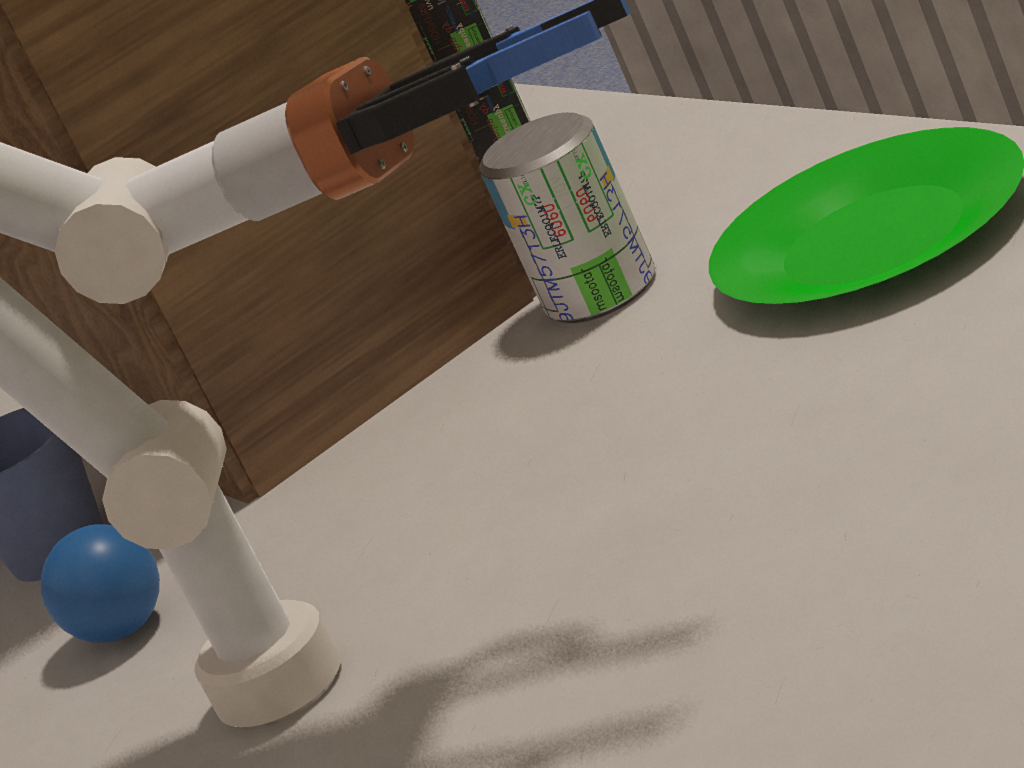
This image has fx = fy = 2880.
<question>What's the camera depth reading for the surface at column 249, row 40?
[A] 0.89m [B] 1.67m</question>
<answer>B</answer>
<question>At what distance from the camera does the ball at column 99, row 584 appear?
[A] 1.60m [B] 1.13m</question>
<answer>A</answer>
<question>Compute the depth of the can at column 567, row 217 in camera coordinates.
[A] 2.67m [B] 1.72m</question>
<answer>B</answer>
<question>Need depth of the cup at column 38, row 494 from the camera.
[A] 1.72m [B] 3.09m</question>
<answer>A</answer>
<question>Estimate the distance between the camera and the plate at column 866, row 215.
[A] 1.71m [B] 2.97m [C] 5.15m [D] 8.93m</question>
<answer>A</answer>
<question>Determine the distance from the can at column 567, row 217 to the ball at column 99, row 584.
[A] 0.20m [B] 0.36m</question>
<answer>B</answer>
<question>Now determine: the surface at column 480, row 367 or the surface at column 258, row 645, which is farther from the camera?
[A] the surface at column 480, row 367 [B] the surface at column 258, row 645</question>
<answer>A</answer>
